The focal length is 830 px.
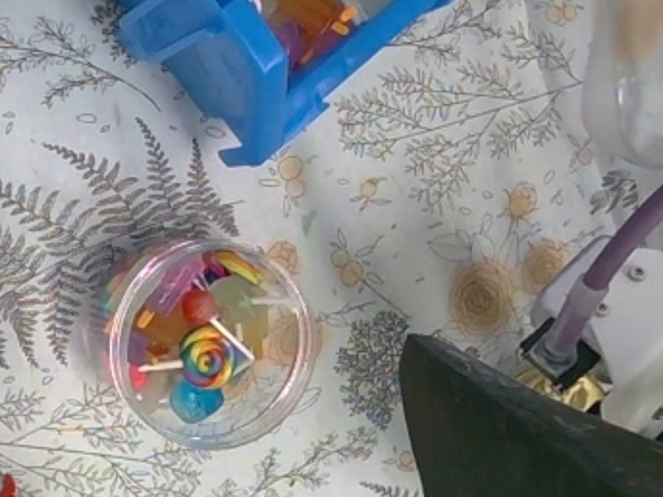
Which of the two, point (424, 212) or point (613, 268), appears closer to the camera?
point (613, 268)

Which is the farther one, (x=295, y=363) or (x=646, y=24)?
(x=646, y=24)

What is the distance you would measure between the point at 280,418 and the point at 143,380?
0.07 m

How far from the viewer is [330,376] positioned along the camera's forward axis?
41.6 centimetres

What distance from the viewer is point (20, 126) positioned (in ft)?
1.10

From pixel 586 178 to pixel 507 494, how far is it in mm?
395

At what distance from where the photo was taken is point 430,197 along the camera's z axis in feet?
1.43

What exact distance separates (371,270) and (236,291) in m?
0.10

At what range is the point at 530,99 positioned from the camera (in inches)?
18.09

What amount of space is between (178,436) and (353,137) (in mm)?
165

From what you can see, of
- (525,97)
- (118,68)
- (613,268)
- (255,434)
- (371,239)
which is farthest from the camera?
(525,97)

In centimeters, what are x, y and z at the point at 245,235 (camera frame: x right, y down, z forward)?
(-4.2, -0.6, 38.9)

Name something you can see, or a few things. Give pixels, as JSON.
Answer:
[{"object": "small clear jar", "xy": [203, 341]}, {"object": "clear scoop", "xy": [646, 47]}]

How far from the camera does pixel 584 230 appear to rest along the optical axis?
0.48 metres

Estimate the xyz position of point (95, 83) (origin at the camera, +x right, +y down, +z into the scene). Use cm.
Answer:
(-10.3, -7.2, 35.0)

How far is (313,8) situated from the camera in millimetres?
349

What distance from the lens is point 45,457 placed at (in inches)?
13.85

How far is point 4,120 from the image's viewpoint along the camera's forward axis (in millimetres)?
333
